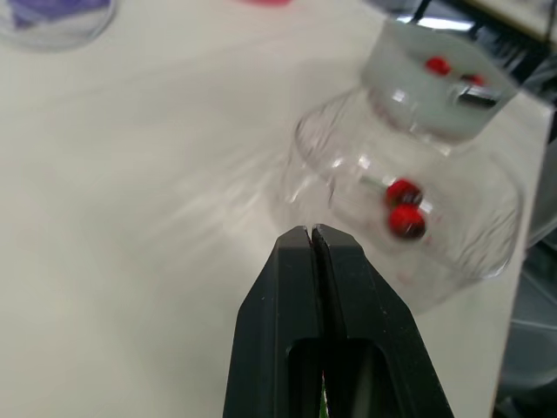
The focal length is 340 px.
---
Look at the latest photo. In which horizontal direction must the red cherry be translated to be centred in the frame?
Left.

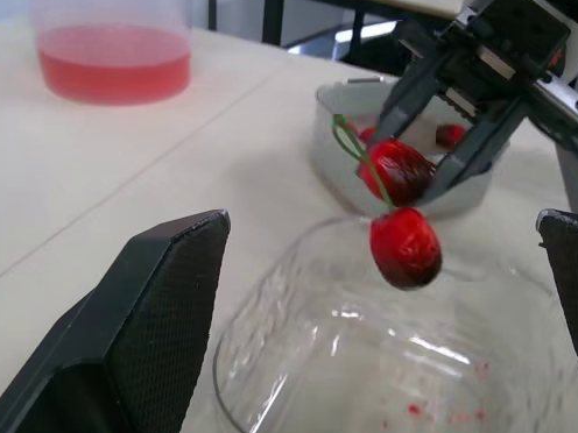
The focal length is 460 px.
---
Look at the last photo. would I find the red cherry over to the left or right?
Right.

